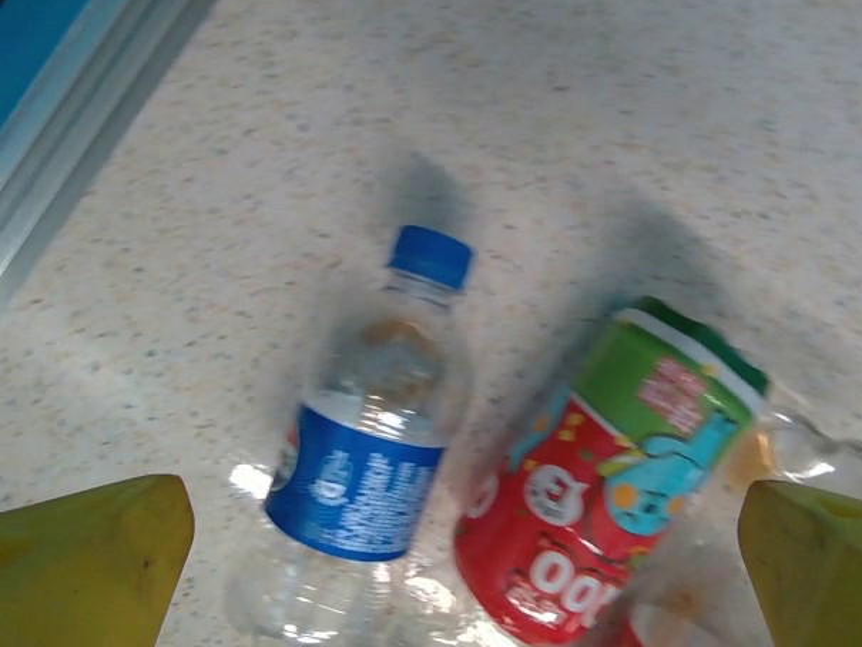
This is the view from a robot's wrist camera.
**Question:** Cutting the photo along a vertical line between the metal frame post at (86, 120) and the blue-labelled bottle at (374, 448), which half, left or right, would the metal frame post at (86, 120) end up in?
**Answer:** Left

**Question:** If you scatter-plot the objects' pixel coordinates on matplotlib's default y-up axes without inverting them, which of the metal frame post at (86, 120) or the blue-labelled bottle at (374, 448) is plotted lower?
**Answer:** The metal frame post

**Question:** If a banner gradually covered the image from the bottom up, which of the metal frame post at (86, 120) or the blue-labelled bottle at (374, 448) would be hidden first?
**Answer:** The blue-labelled bottle

**Question:** To drag the blue-labelled bottle at (374, 448) away from the metal frame post at (86, 120), should I pull it rightward in the picture?
**Answer:** Yes

